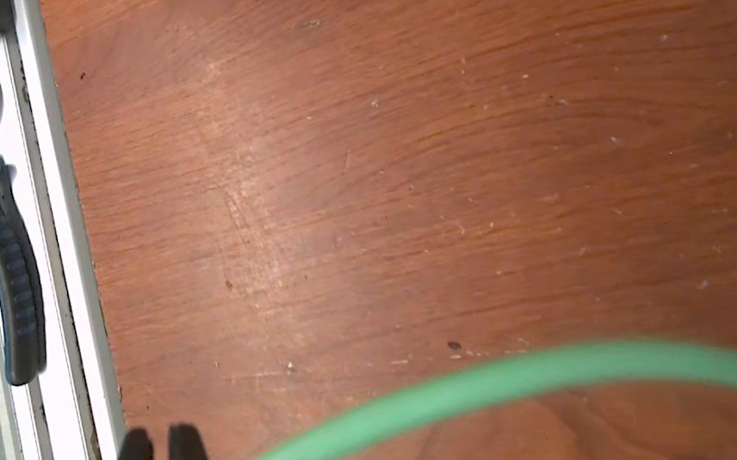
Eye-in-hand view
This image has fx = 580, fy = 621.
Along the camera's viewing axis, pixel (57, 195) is 0.259m out.
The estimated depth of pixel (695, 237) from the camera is 0.222m.
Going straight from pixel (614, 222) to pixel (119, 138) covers 0.190m.
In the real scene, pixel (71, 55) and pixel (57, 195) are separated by 0.067m, point to point.
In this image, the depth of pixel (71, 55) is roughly 0.250m.
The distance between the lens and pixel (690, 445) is 0.231m.
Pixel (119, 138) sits 0.251m from the camera.
